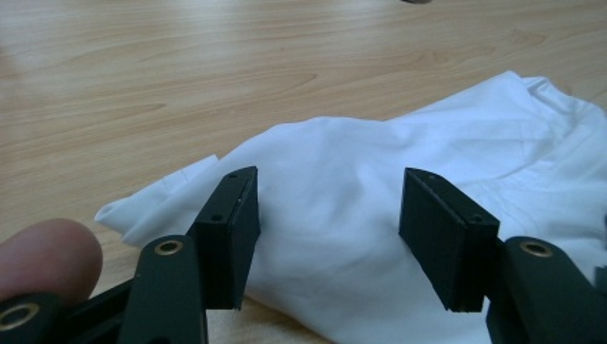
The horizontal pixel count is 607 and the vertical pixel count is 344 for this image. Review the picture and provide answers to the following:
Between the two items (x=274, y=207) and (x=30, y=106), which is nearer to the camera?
(x=274, y=207)

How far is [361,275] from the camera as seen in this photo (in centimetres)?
10.6

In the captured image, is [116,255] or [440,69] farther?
[440,69]

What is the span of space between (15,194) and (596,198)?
0.28 meters

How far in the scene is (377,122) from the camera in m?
0.17

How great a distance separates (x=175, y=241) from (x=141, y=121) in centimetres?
12.9

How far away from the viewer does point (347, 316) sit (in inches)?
3.94

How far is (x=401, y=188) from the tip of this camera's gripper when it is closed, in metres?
0.05

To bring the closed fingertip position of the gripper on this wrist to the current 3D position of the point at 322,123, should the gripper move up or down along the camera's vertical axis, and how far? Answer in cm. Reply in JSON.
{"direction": "up", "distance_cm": 3.3}

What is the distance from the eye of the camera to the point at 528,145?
0.18 metres

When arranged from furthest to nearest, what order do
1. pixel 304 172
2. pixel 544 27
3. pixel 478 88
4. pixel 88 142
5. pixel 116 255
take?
1. pixel 544 27
2. pixel 478 88
3. pixel 88 142
4. pixel 304 172
5. pixel 116 255

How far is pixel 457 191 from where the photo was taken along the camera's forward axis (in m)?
0.09

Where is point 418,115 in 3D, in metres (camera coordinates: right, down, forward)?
(0.070, -0.034, 0.188)

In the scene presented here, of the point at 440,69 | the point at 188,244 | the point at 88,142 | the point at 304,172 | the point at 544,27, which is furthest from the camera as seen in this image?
the point at 544,27

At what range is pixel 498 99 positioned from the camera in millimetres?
197

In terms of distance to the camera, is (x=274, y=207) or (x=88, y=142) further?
(x=88, y=142)

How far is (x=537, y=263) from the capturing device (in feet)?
0.20

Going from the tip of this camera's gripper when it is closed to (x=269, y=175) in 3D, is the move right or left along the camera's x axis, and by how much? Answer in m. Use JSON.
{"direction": "left", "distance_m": 0.025}

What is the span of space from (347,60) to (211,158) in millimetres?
128

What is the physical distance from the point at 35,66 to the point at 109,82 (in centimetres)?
4.8

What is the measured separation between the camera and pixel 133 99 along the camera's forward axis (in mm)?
182

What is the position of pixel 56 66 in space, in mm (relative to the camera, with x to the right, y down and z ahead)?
(-154, -66, 192)

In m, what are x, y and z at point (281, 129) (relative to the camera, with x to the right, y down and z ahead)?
(-0.011, -0.022, 0.159)

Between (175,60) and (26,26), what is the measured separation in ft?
0.36

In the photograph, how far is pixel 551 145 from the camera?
0.597 ft

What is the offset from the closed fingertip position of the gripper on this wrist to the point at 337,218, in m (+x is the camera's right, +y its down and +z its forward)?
(0.004, 0.011, 0.010)

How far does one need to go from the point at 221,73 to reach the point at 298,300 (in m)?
0.16
